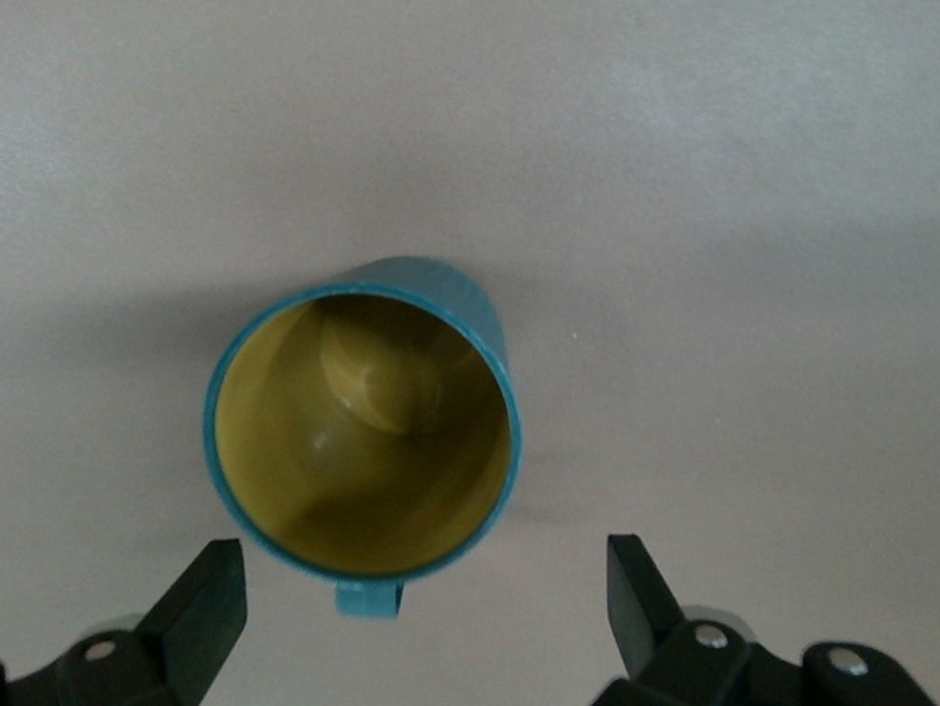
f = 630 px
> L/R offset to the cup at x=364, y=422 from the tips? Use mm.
Probably 29 mm to the left.
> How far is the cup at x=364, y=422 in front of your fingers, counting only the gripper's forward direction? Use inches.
Roughly 3.3 in ahead of the tips.
